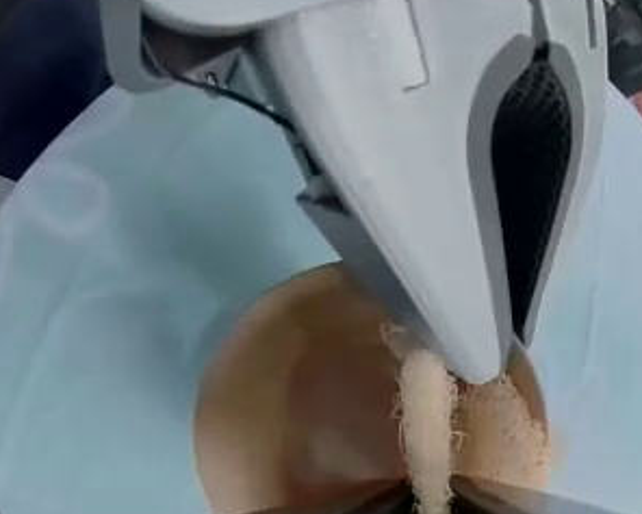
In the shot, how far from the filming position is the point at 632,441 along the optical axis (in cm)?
15.0

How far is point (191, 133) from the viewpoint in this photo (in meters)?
0.20

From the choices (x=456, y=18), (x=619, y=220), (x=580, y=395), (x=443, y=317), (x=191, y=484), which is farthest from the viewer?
(x=619, y=220)

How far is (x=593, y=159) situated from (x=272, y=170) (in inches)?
6.34

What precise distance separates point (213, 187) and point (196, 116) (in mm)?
53

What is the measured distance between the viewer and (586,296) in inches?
7.80

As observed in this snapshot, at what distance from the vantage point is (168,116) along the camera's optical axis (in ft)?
0.66

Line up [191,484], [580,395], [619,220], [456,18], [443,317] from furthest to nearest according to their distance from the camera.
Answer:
1. [619,220]
2. [580,395]
3. [191,484]
4. [443,317]
5. [456,18]

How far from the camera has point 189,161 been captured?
0.624 feet

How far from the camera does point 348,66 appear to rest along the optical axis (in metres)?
0.05

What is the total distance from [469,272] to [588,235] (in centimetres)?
24.7

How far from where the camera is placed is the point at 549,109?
8.3cm

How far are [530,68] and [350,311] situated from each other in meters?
0.09

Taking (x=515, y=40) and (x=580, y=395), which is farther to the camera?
(x=580, y=395)

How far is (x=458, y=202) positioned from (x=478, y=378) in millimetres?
62

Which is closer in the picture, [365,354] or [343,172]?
[343,172]

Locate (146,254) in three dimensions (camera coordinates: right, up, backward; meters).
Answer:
(-0.088, 0.003, -0.168)

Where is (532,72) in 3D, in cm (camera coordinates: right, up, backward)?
(5.6, 5.7, -7.7)

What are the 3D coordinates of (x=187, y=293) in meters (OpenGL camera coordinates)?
(-0.065, -0.016, -0.163)

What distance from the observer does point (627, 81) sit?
116.8 cm

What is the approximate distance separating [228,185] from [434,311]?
14.5 cm

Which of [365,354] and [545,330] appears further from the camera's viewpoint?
[545,330]

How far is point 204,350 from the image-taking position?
0.15 m
